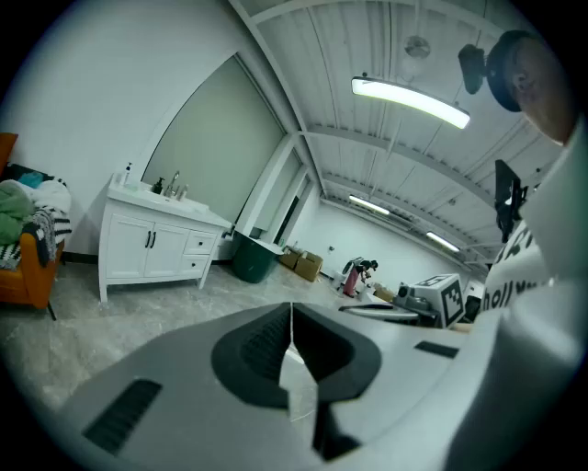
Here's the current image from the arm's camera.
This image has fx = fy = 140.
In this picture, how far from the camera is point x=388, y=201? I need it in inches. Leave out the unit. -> 122.0
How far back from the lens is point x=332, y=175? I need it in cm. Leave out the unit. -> 364.8
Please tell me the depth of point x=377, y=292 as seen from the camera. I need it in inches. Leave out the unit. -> 139.5
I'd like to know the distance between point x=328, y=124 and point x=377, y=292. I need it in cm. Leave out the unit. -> 433.1
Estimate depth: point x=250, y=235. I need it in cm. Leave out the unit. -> 289.0
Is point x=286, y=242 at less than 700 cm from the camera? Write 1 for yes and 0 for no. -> 1
